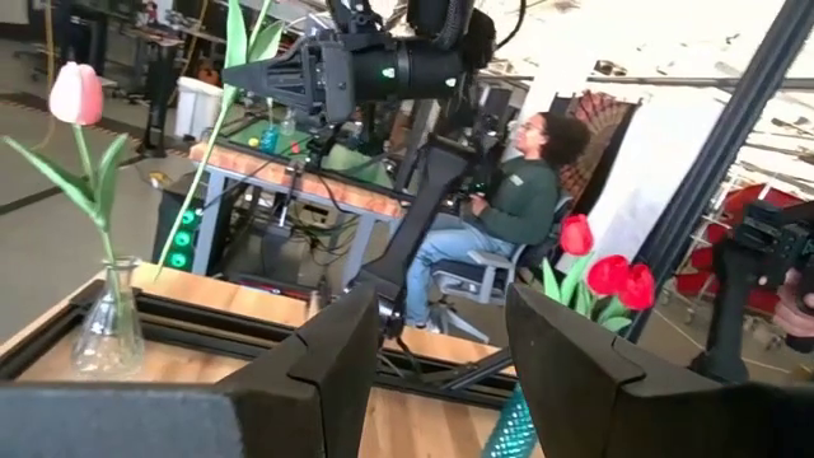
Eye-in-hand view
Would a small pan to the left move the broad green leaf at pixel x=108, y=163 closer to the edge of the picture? No
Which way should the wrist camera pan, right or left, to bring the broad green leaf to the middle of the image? Left
